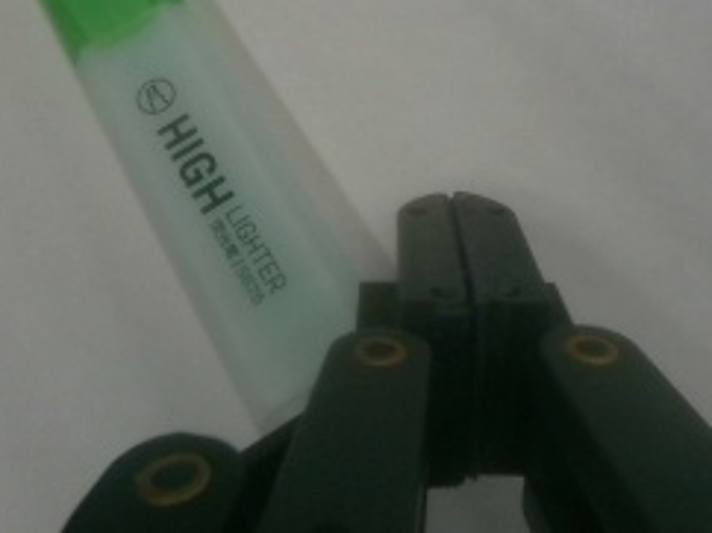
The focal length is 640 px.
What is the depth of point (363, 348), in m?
0.071
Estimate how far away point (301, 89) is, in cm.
13.0
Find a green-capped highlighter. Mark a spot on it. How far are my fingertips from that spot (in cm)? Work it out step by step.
Where the fingertips would meet: at (443, 240), depth ≈ 11.2 cm
Green-capped highlighter: at (163, 63), depth ≈ 11.9 cm
Ahead = object depth - fingertip depth = 11.9 - 11.2 = 0.7 cm
Right of the fingertips ≈ -5.2 cm
Down from the fingertips ≈ -3.2 cm
Distance = √(ahead² + right² + down²) = √(0.7² + (-5.2)² + (-3.2)²) = 6.1 cm
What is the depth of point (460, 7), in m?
0.132
